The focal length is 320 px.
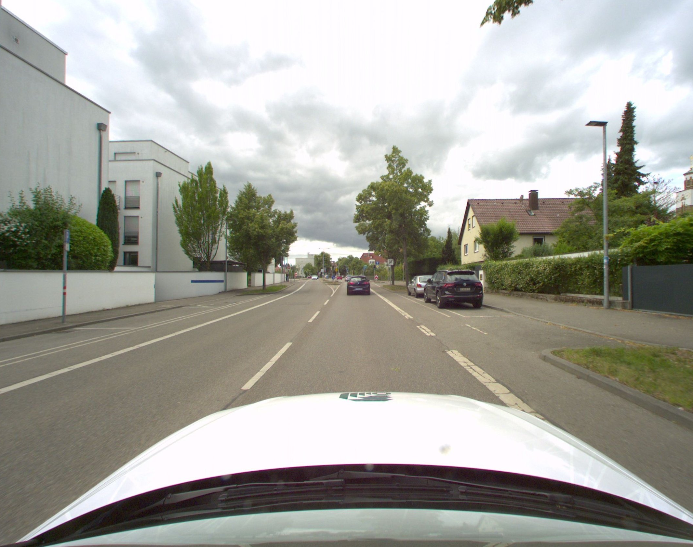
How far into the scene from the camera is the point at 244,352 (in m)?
6.41

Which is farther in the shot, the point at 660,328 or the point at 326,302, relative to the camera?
the point at 326,302

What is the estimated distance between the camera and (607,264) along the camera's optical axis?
9863 mm

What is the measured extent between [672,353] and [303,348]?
6.53 metres

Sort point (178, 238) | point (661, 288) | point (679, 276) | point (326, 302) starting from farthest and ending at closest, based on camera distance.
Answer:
1. point (178, 238)
2. point (326, 302)
3. point (661, 288)
4. point (679, 276)

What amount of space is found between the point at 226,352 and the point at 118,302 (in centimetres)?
1111

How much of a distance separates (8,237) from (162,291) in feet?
51.2

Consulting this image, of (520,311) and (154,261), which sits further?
(154,261)

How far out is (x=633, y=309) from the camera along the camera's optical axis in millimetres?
9457

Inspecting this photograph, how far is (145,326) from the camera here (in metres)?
10.4

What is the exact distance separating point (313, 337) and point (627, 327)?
25.0 feet

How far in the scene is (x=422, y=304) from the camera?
15434mm

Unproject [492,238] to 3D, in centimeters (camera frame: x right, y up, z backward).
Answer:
(1143, 271, -2408)

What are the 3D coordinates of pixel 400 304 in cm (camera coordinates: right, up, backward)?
(276, -152, -1574)

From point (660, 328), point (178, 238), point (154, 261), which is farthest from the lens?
point (178, 238)

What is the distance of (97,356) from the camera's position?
661cm

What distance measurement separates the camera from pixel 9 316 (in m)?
10.1

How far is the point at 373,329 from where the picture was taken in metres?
8.67

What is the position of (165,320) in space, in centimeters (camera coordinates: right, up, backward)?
(-657, -169, -1184)

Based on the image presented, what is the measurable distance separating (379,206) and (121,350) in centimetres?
2016

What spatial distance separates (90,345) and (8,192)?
11724 millimetres

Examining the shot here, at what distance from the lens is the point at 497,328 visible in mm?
8338

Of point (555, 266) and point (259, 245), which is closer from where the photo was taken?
point (555, 266)
